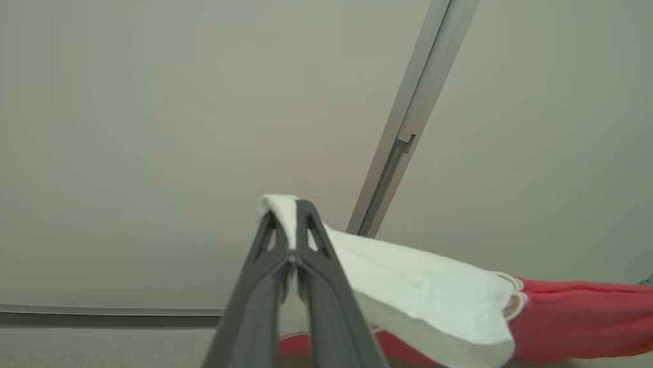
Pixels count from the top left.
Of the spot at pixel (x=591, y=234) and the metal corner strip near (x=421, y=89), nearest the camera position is the metal corner strip near (x=421, y=89).
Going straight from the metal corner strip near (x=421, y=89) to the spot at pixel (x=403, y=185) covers 17 cm.
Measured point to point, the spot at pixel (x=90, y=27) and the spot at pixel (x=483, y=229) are 75 cm apart.
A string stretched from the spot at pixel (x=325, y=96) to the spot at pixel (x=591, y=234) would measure 76 cm.
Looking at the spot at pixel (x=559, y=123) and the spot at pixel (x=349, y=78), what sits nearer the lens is the spot at pixel (x=349, y=78).
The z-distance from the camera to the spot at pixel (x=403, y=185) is 59 cm.
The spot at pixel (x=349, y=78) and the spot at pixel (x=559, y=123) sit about 42 cm from each other.
